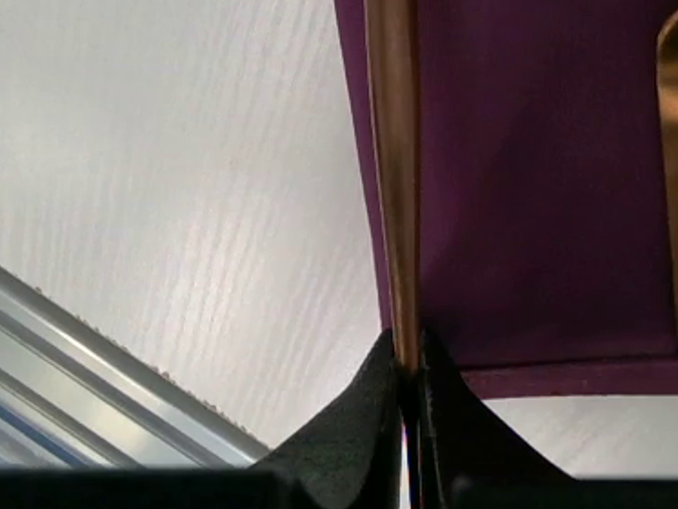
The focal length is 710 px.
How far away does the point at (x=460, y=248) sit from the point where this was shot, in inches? 5.5 in
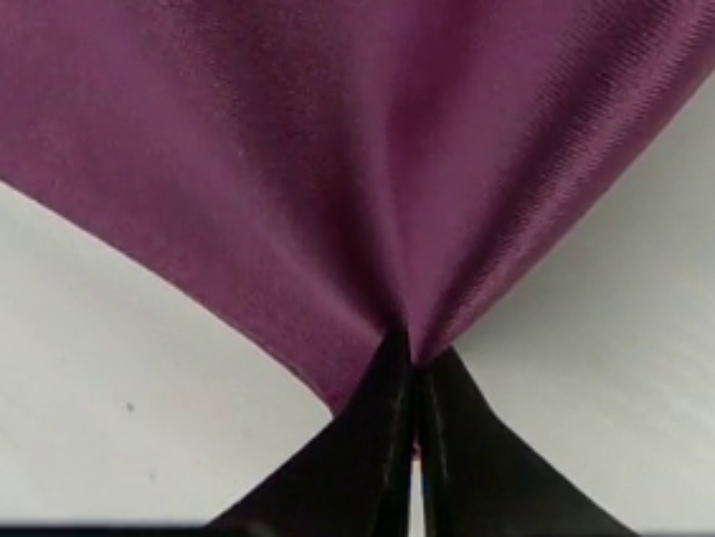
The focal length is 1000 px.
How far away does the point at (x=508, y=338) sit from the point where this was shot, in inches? 5.8 in
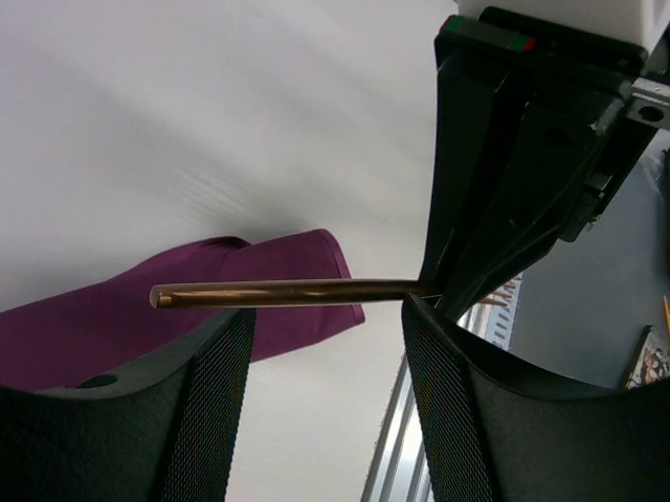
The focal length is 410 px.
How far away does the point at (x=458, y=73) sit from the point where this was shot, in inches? 5.0 in
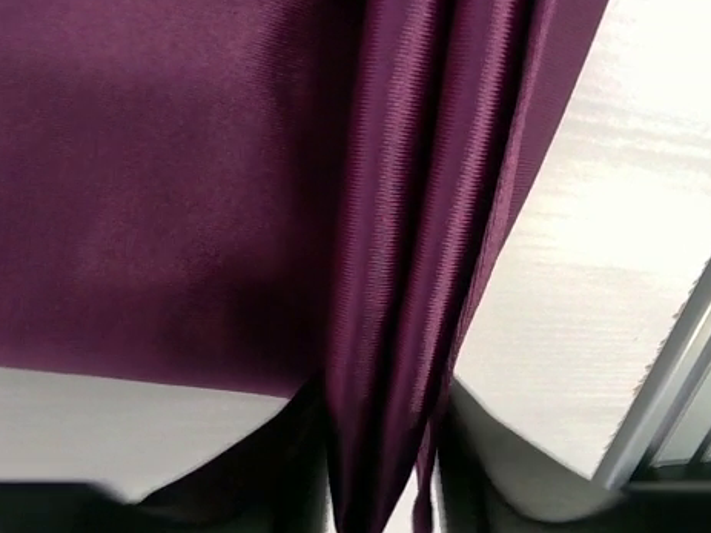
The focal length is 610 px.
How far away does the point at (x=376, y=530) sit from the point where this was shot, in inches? 4.9 in
